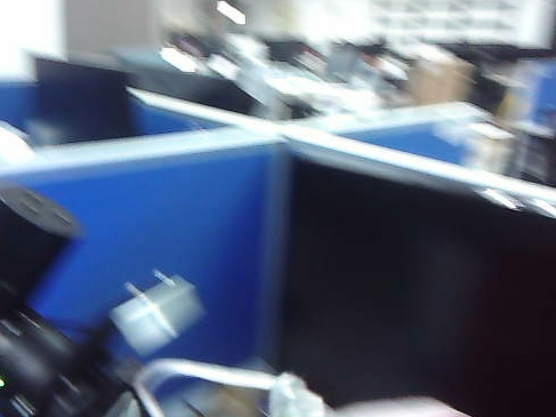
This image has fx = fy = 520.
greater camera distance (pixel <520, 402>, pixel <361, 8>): pixel <361, 8>
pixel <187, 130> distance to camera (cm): 103.7
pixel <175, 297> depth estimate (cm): 32.3
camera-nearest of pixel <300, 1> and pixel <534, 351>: pixel <534, 351>
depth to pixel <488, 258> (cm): 43.7
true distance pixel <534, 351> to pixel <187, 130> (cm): 77.0
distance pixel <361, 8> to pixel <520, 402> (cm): 605.8
